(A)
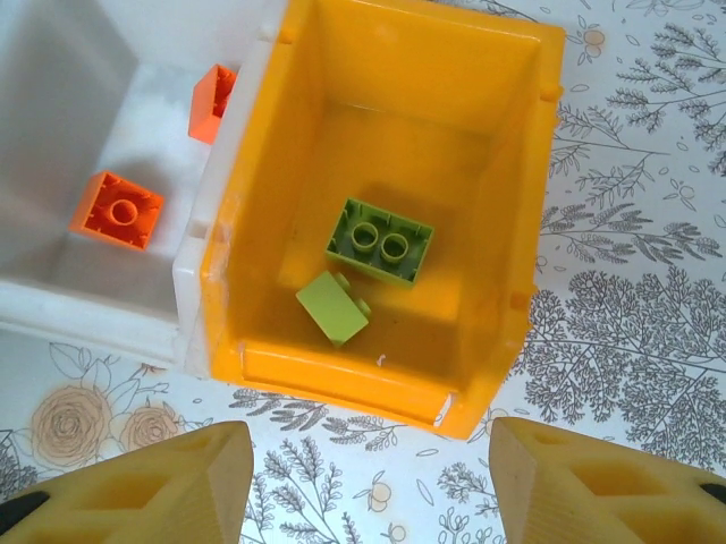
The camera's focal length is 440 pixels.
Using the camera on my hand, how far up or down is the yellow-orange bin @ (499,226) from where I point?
up 0.7 cm
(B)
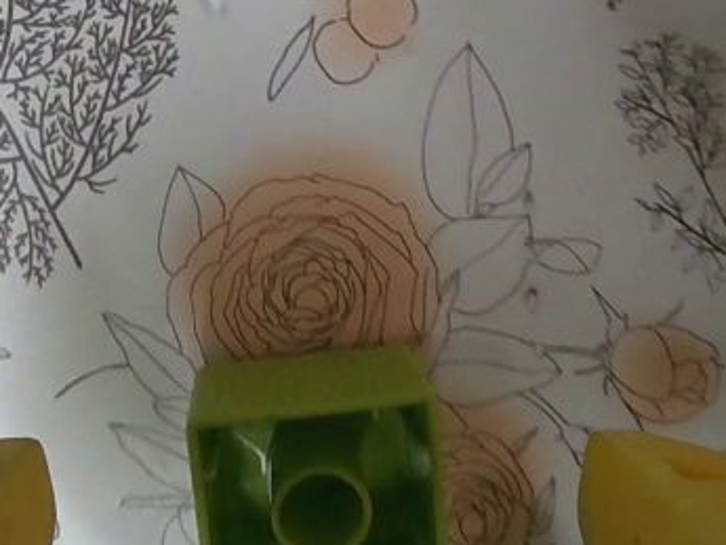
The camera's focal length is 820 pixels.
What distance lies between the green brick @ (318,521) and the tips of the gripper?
2.2 cm
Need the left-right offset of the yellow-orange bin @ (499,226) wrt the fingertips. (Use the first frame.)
right 5.8 cm
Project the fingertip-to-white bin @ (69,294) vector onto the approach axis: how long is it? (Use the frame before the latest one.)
10.5 cm
